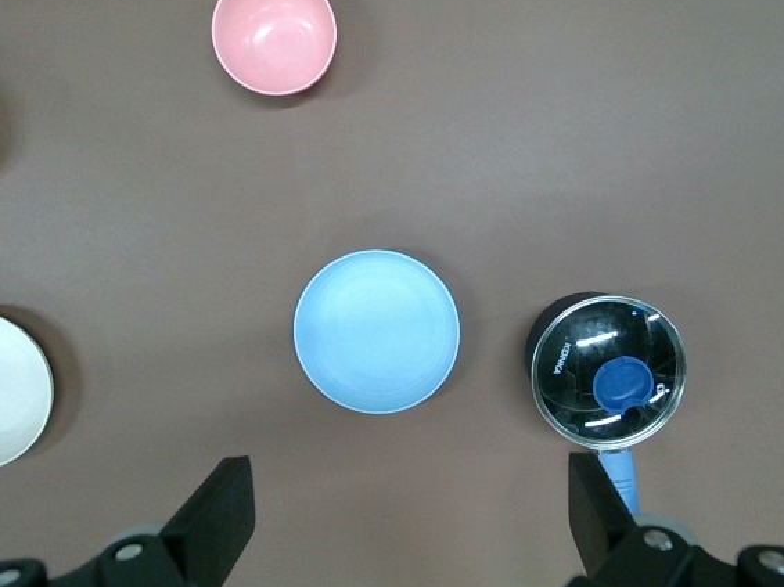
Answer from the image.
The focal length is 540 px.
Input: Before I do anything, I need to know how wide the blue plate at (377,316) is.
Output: The physical width of the blue plate at (377,316) comes out to 7.8in.
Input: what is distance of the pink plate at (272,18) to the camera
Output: The camera depth at the pink plate at (272,18) is 24.7in.
